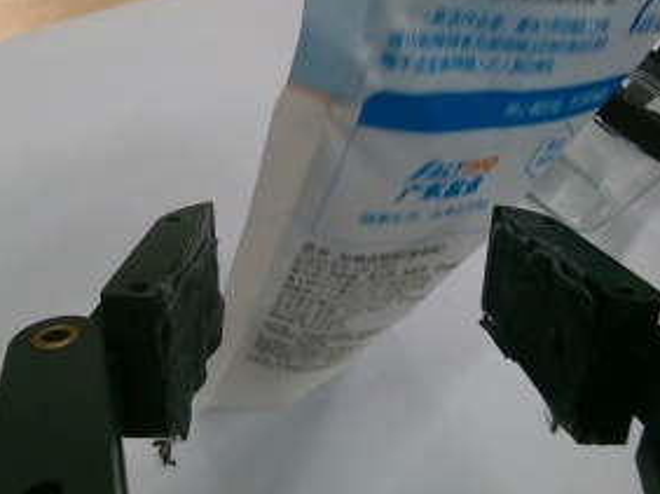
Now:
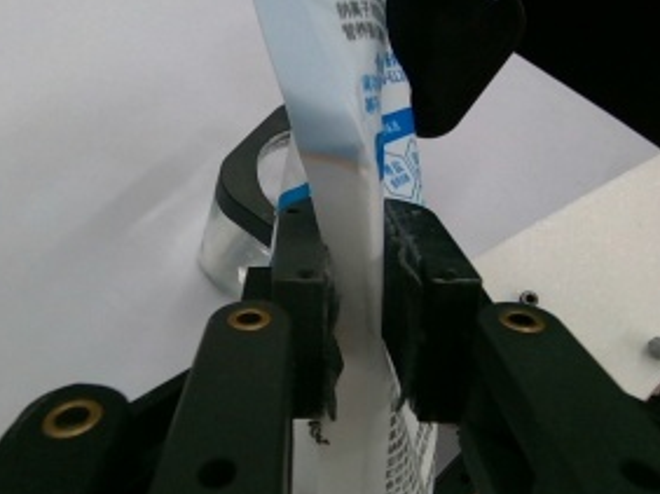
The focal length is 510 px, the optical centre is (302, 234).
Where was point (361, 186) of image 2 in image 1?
moved
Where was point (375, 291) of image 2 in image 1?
moved
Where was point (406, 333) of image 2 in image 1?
on the gripper
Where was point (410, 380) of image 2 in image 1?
on the gripper
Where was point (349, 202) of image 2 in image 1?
moved
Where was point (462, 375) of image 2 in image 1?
on the gripper
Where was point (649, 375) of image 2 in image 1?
out of view
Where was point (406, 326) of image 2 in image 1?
on the gripper
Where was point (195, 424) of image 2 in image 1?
on the gripper
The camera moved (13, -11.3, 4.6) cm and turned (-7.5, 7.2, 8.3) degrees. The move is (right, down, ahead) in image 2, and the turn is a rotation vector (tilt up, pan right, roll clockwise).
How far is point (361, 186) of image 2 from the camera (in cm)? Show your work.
Match in image 1: it moved, so can't triangulate
Estimated depth ≈ 8.9 cm
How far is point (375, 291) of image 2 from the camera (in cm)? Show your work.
Match in image 1: it moved, so can't triangulate
Estimated depth ≈ 9.1 cm
